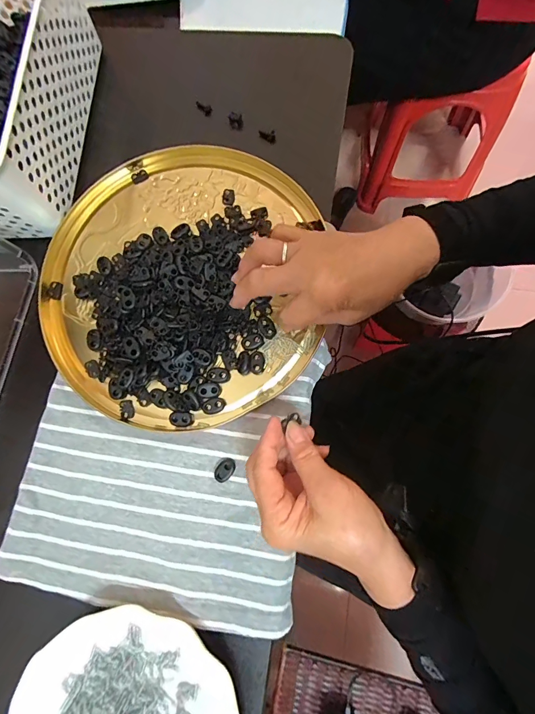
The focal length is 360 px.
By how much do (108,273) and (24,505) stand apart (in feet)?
0.782

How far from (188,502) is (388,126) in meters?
1.054

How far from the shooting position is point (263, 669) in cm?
29.4

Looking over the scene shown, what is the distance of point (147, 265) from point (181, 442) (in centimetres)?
17.3

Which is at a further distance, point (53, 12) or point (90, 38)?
point (90, 38)

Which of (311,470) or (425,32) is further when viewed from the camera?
(425,32)

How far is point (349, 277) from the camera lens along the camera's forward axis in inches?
10.97

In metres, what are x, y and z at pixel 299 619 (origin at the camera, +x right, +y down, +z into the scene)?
(0.061, 0.506, 0.704)

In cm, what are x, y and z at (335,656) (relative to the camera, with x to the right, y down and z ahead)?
(12.6, 55.3, 67.5)

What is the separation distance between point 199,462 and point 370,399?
0.224m

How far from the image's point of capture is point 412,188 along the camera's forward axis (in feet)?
3.577

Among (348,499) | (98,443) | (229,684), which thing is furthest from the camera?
(98,443)

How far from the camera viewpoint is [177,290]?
1.154ft

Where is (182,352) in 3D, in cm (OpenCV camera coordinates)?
(-7.9, -0.5, 34.2)

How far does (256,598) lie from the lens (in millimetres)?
310

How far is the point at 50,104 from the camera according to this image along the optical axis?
364 mm

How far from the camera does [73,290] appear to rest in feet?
1.263

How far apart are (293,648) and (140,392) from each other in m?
0.625

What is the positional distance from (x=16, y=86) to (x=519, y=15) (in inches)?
31.44

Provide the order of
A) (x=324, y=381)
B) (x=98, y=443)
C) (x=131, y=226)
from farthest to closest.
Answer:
(x=324, y=381) > (x=131, y=226) > (x=98, y=443)

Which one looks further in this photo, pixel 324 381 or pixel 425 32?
pixel 425 32

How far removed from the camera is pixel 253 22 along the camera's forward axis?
722 mm

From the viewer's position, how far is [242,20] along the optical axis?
0.734m
